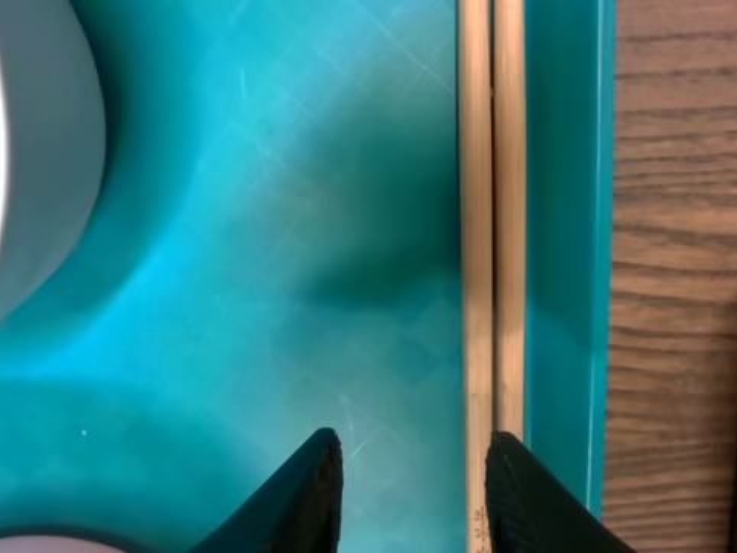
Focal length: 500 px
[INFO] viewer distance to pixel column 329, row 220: 122 millimetres
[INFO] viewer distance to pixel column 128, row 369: 136 millimetres
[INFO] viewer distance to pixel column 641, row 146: 116 millimetres
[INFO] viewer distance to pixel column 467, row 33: 106 millimetres
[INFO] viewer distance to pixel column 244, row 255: 126 millimetres
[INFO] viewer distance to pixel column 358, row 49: 112 millimetres
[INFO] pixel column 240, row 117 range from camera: 117 millimetres
